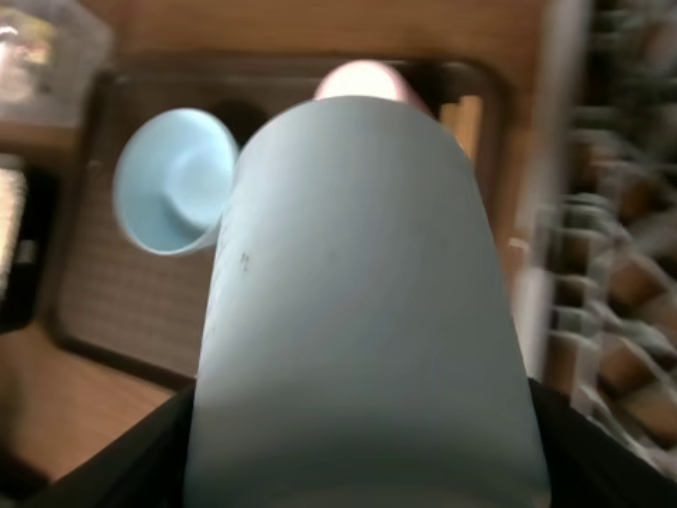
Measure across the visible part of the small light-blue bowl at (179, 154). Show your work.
Actual span ~ 12.2 cm
Opposite edges: (158, 254), (187, 109)
Apparent span = sqrt((187 - 158)**2 + (254 - 109)**2) = 148 px
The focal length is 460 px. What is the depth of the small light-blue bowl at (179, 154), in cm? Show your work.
Distance = focal length * actual span / apparent span = 460 * 12.2 / 148 = 37.9 cm
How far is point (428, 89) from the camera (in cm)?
35.3
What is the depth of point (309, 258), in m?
0.076
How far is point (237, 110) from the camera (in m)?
0.411
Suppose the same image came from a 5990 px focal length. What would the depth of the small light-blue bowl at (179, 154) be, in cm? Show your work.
Distance = focal length * actual span / apparent span = 5990 * 12.2 / 148 = 493.8 cm
